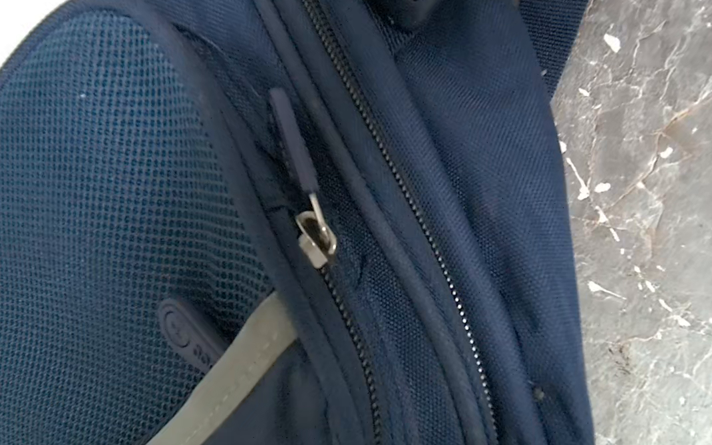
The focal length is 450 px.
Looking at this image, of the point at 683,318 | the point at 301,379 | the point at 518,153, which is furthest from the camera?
the point at 683,318

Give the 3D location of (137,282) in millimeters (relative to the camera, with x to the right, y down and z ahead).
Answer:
(-54, 14, 110)

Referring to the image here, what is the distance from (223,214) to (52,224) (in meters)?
0.051

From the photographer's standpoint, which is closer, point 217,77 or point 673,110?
point 217,77

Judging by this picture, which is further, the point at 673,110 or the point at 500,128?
the point at 673,110

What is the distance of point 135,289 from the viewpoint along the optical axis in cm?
11.1

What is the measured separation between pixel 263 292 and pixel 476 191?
5.7 centimetres

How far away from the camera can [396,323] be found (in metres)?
0.098

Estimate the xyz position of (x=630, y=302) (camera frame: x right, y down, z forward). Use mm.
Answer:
(92, 26, 148)

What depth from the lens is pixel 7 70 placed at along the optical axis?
120 millimetres

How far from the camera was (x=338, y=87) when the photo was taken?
99 millimetres

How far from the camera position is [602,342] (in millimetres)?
150

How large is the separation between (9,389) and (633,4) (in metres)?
0.226

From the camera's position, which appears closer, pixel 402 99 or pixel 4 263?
pixel 402 99

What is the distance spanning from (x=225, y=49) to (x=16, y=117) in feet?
0.202

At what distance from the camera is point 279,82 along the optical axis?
102 mm

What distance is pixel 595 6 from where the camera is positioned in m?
0.164

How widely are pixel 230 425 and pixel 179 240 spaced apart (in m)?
0.042

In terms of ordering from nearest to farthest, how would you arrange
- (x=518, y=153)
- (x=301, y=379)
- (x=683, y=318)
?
(x=301, y=379) → (x=518, y=153) → (x=683, y=318)

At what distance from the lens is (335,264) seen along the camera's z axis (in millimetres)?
97

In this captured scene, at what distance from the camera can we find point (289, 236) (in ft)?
0.317

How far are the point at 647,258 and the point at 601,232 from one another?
0.052ft

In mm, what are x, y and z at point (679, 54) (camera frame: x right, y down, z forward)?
(107, -51, 152)
